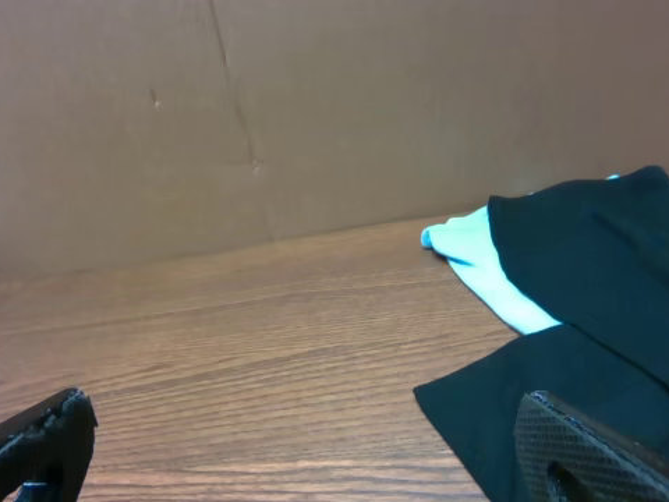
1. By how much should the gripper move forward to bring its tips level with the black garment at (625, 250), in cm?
28.5 centimetres
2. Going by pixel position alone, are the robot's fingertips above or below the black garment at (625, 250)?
Below
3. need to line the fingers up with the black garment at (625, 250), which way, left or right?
Right
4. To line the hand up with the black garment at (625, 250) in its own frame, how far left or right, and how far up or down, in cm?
27.8 centimetres to the right; 9.2 centimetres down
